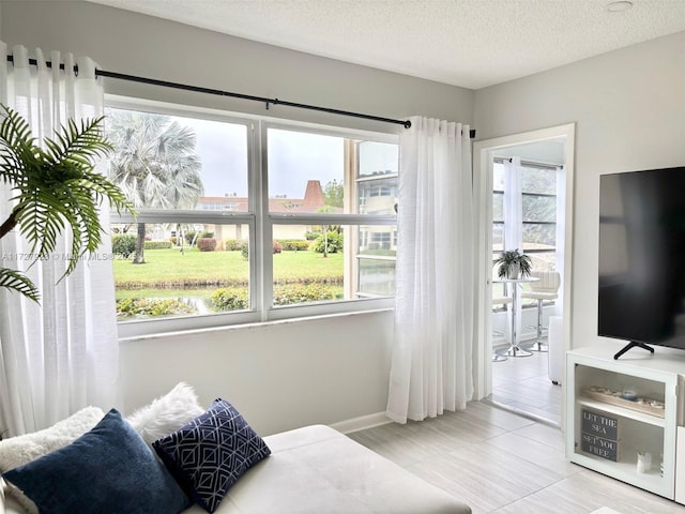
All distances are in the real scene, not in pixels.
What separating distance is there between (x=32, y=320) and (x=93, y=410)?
73 centimetres

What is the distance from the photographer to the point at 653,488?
269 cm

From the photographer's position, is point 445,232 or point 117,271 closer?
point 117,271

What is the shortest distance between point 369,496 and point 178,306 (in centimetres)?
171

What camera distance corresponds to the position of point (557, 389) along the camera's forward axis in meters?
4.50

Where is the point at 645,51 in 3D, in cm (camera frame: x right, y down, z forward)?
(187, -127, 305)

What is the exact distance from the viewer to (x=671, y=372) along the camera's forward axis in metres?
2.61

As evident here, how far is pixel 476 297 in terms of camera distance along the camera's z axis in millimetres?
4160

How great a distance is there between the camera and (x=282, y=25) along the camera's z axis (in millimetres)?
2826

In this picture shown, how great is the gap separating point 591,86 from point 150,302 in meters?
3.18

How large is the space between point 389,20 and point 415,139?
1038 mm

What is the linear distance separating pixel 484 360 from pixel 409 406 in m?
0.91

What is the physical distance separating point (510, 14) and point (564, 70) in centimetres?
107

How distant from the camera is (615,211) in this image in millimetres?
2990

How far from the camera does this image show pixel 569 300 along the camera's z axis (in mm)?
3457

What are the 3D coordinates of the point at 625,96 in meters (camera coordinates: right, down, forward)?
(1.81, -1.02, 3.15)

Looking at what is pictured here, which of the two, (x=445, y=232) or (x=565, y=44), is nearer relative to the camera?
(x=565, y=44)

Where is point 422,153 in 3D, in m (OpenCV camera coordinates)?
(0.59, -0.77, 3.69)

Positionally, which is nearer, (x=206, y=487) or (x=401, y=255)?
(x=206, y=487)

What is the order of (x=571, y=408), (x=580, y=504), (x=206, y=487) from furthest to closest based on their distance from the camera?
(x=571, y=408) > (x=580, y=504) > (x=206, y=487)

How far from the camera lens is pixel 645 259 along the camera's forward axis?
2854 mm

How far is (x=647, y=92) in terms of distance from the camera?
3049 mm

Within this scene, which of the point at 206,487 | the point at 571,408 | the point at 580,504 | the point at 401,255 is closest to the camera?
the point at 206,487
